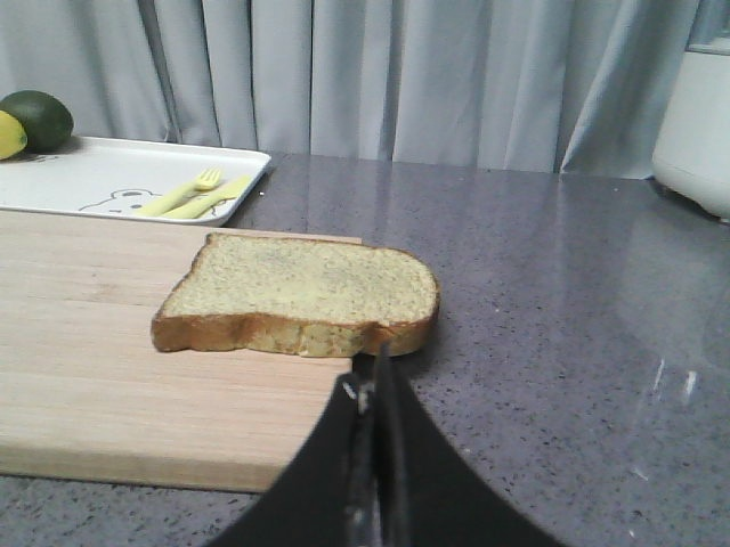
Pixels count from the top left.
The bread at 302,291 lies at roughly 12 in from the camera.
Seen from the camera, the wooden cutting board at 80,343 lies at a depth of 11 in.
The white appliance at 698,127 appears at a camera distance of 22 in.
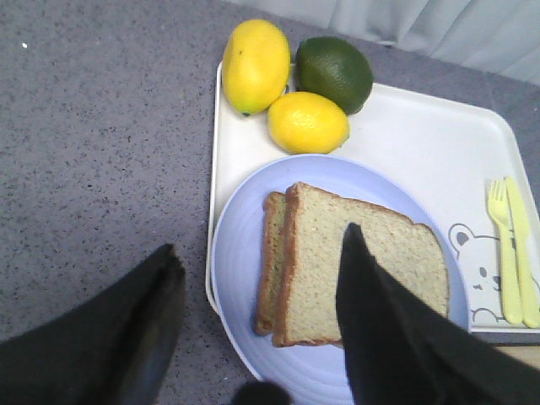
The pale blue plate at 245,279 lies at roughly 13 in from the camera.
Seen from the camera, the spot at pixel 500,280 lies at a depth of 17 in.
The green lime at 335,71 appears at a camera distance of 15 in.
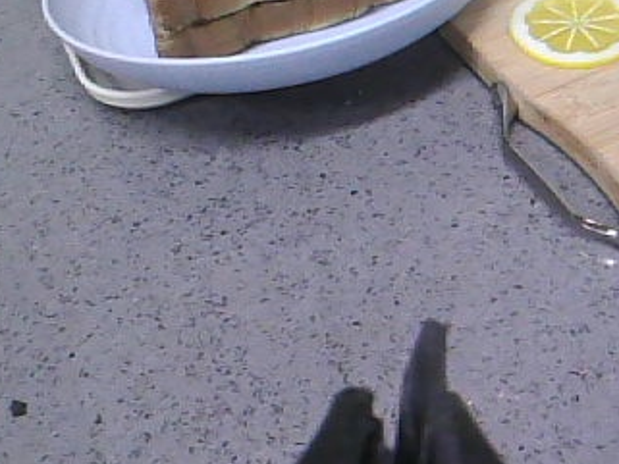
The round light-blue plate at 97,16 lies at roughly 18 in from the camera.
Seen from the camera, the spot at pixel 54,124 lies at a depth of 18 in.
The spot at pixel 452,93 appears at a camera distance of 16 in.
